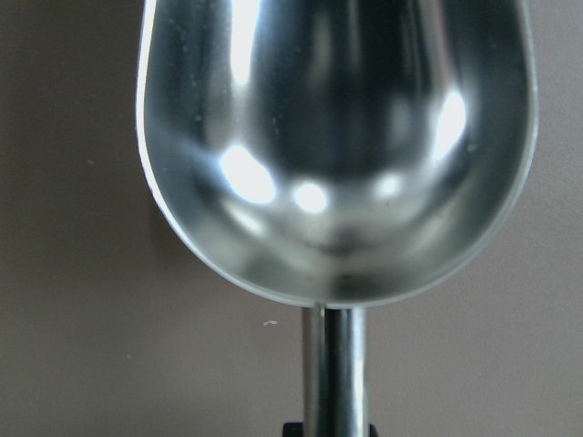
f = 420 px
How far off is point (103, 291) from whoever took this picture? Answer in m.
0.165 metres
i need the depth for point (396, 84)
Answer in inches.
4.8 inches
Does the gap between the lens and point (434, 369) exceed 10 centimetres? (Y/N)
Y
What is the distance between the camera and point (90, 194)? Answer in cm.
15.6 centimetres
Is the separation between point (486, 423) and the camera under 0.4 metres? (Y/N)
Y
